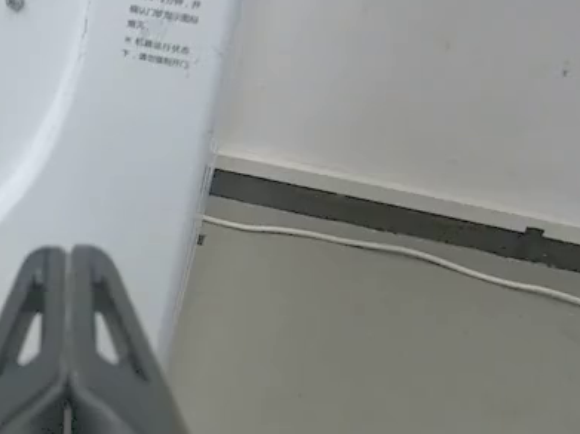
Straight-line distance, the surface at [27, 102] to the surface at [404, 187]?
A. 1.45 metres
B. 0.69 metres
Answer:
B
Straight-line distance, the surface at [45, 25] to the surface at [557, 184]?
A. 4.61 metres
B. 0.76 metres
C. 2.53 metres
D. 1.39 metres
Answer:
B
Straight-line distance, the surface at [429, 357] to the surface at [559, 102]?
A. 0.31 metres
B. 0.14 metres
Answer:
A
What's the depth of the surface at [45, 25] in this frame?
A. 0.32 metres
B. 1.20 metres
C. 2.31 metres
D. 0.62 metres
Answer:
A
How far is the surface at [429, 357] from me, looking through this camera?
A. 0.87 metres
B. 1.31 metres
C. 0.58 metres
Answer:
A
